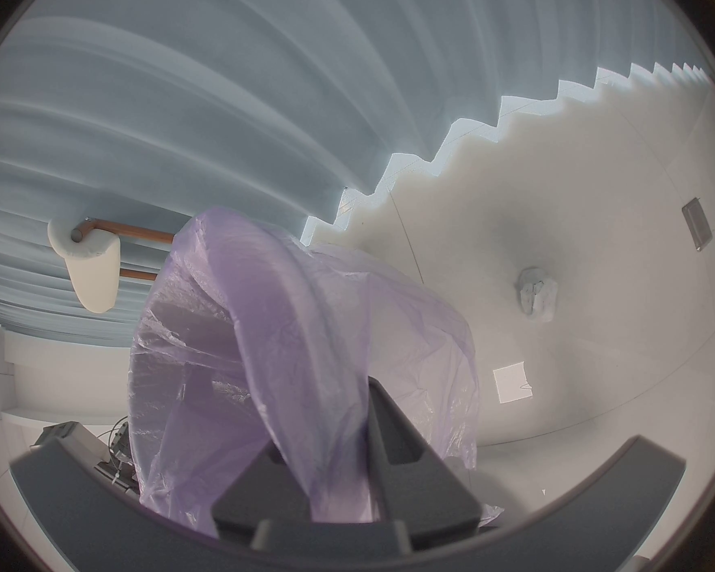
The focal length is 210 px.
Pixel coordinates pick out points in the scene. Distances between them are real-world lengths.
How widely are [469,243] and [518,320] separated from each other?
0.21 metres

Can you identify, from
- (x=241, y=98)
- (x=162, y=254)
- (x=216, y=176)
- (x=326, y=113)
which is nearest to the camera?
(x=241, y=98)

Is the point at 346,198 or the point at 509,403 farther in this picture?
the point at 346,198

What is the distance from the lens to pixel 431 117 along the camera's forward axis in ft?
1.30

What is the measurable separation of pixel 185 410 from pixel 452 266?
1.766 feet

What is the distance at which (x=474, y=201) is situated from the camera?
45.8 centimetres

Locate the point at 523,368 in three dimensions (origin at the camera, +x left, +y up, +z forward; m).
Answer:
(-0.356, -0.179, 0.366)

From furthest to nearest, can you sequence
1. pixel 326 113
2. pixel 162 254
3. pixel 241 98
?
pixel 162 254 → pixel 326 113 → pixel 241 98

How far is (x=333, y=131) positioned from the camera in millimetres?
401

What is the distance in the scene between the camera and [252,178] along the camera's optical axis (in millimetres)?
428

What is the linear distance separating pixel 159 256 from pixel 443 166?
0.98 meters

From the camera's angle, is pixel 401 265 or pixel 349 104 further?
pixel 401 265

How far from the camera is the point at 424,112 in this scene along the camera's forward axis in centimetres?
37.4

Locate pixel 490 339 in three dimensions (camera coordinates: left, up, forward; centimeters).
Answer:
(-29.5, -11.9, 41.7)

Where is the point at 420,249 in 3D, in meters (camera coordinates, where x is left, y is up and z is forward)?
(-0.165, 0.095, 0.532)

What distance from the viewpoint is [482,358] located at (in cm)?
42.0

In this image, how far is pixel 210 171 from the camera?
45.5cm

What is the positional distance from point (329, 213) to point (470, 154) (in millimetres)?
453

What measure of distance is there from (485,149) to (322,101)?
1.389 feet

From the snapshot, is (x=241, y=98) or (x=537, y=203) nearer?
(x=241, y=98)

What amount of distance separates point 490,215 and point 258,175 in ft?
1.84

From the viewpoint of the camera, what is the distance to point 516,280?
396mm

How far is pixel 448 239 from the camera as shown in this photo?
491 millimetres
